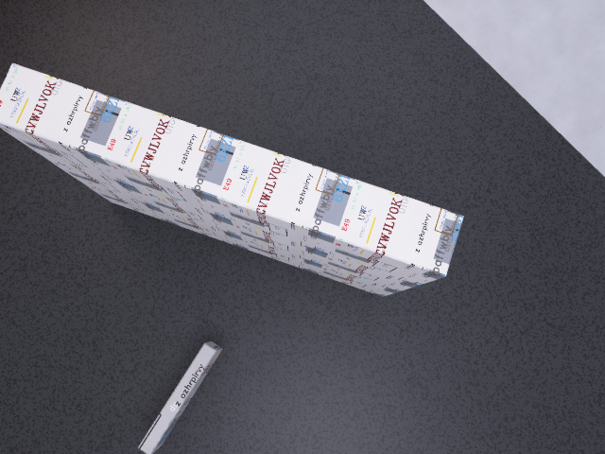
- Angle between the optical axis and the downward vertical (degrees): 10 deg
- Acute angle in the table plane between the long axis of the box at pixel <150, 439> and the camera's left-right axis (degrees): 58 deg
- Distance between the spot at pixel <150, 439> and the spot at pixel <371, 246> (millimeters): 231 mm
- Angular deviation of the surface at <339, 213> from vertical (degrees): 90 deg
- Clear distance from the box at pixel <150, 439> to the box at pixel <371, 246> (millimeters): 77 mm
